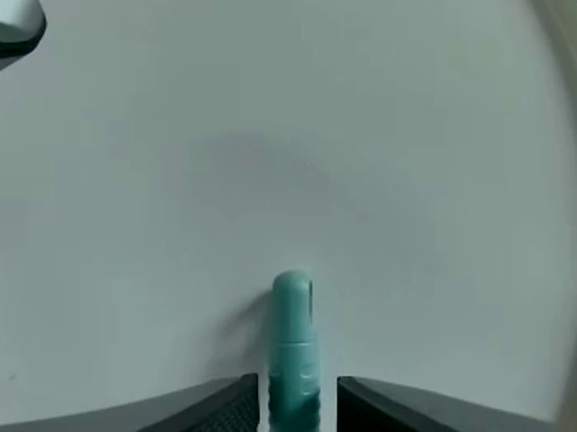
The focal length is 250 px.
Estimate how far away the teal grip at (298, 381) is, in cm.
10.4
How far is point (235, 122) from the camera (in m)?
0.12
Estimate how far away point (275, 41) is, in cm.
12.2
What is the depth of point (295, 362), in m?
0.10
